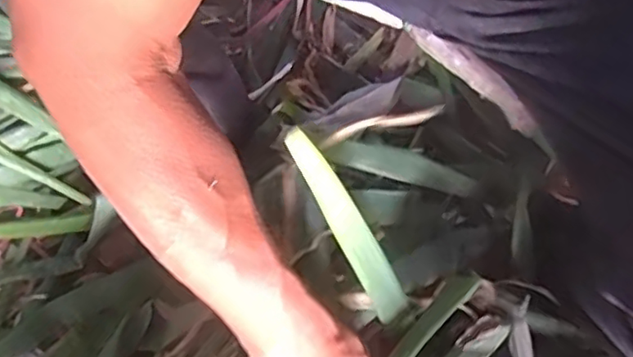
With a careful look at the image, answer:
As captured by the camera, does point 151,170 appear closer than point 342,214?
Yes

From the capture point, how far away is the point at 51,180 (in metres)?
0.673

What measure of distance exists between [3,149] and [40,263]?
0.493 ft

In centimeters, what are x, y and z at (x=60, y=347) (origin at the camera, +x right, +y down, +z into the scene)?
(-27.9, 18.3, 67.6)

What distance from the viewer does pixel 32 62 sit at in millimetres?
312

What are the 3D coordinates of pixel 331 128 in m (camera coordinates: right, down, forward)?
(0.018, -0.058, 0.723)

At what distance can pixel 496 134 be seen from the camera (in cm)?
70.0

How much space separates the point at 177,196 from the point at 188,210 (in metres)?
0.011

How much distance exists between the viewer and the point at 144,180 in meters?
0.340

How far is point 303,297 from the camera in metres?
0.405

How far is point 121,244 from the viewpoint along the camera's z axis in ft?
2.264

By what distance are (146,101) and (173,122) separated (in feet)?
0.063

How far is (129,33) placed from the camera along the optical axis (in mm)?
298

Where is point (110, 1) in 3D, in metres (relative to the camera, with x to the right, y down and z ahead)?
(-0.094, -0.081, 0.285)

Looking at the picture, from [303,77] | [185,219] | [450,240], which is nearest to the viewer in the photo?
[185,219]

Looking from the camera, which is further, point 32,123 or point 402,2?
point 32,123

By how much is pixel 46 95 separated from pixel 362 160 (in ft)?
1.167

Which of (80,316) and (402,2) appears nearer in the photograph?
(402,2)

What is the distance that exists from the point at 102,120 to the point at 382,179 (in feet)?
1.147

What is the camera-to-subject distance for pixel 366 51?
78.3cm

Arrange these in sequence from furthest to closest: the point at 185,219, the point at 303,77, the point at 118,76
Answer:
the point at 303,77
the point at 185,219
the point at 118,76

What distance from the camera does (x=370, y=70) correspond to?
79.4cm

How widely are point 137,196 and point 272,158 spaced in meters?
0.364
